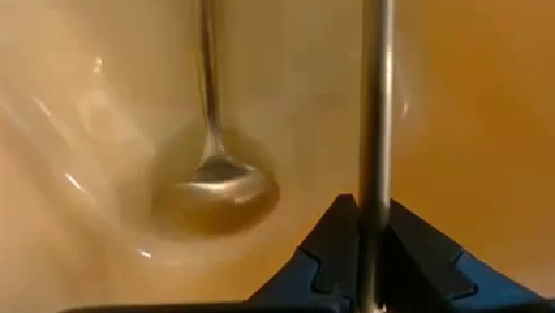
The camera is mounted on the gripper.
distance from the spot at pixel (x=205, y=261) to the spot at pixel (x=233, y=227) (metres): 0.015
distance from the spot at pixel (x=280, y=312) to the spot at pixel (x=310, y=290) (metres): 0.027
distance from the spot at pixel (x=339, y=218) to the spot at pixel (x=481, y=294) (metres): 0.036
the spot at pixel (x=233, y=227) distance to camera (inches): 6.1
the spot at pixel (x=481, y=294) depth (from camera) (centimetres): 5.7
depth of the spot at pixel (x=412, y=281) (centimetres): 7.0
